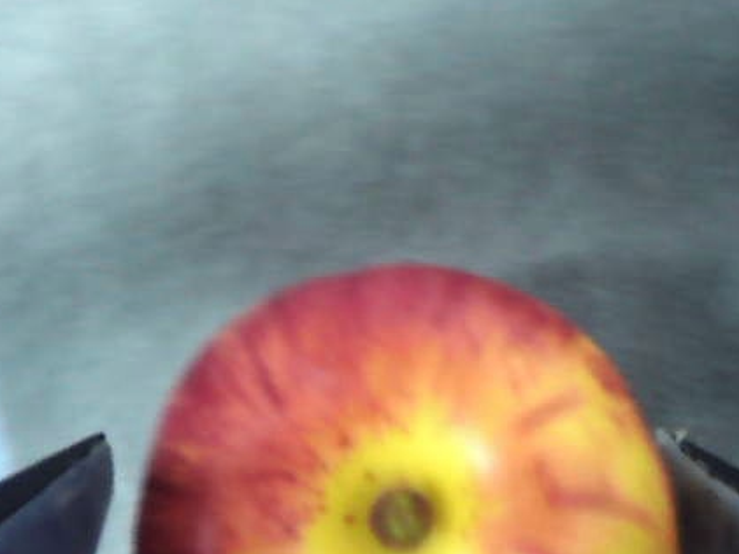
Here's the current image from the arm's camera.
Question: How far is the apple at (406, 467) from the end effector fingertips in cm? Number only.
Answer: 3.9

